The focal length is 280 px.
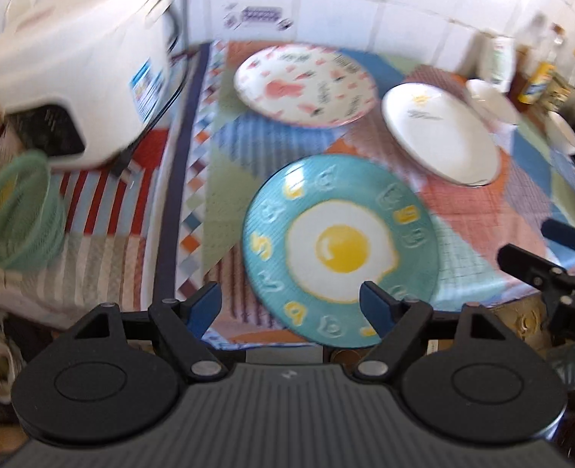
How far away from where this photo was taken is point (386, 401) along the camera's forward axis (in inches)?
1.97

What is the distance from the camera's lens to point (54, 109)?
19.3 cm

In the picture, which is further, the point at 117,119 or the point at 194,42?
the point at 194,42

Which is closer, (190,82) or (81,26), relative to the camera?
(81,26)

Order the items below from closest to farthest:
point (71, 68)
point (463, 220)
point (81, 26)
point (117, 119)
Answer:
point (81, 26), point (71, 68), point (117, 119), point (463, 220)

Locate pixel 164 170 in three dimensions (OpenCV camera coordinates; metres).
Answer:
(-0.149, -0.076, 0.318)

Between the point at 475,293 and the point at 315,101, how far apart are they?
1.093 feet

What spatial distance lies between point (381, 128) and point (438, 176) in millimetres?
111

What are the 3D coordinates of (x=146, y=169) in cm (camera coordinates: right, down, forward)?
(-17.5, -7.9, 31.6)

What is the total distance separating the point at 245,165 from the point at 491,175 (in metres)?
0.333

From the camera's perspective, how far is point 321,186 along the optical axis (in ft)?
1.008

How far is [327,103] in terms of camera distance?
1.223 ft

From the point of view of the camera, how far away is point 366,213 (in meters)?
0.303

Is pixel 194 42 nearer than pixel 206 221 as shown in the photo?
No

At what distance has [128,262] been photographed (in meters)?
0.269

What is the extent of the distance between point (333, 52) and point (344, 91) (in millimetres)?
81

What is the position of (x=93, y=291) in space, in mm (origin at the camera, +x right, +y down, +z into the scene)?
(-209, 65, 251)

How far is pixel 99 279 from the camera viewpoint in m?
0.257

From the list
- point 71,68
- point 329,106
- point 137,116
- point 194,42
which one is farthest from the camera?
point 194,42

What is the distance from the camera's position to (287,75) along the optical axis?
39.5 centimetres

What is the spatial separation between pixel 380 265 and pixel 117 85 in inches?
13.19

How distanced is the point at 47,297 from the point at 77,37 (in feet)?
0.926

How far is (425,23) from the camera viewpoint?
378 mm
